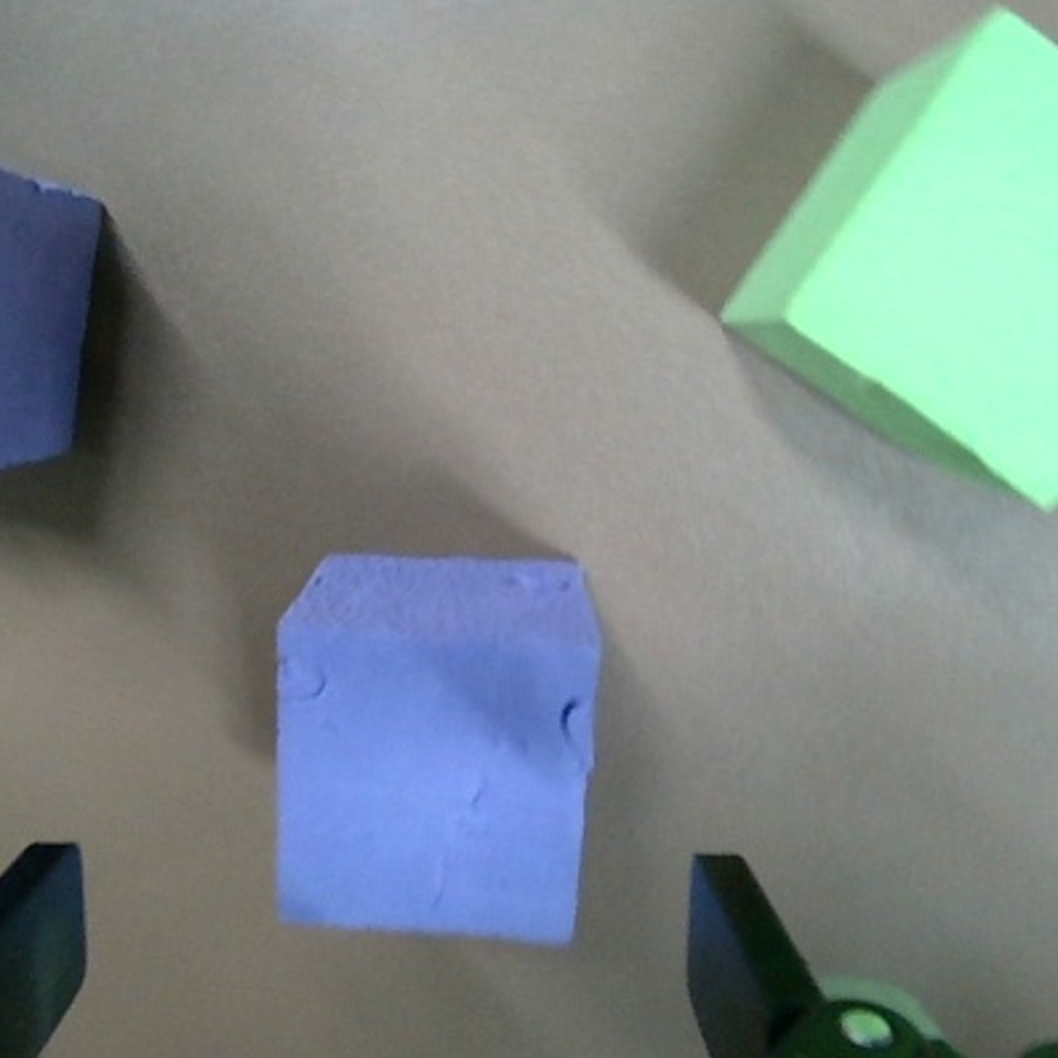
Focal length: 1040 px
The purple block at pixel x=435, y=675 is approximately 5.8 cm in width.
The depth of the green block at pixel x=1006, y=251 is 17.1 cm.
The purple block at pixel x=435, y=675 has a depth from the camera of 18.9 cm.
